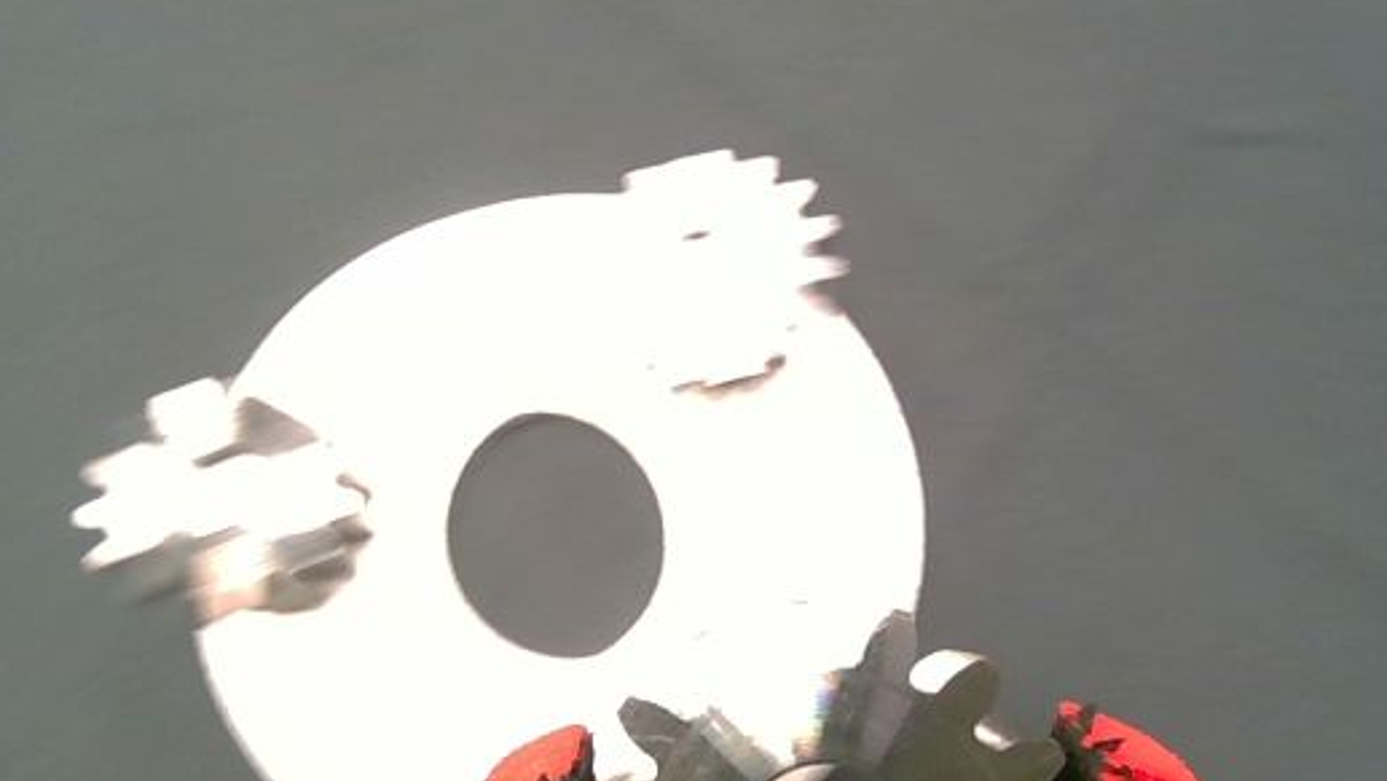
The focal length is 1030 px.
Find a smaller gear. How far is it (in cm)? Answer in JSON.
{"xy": [229, 511], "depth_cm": 17.9}
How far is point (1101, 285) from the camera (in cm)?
22.0
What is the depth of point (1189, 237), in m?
0.22
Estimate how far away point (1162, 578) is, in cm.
21.3
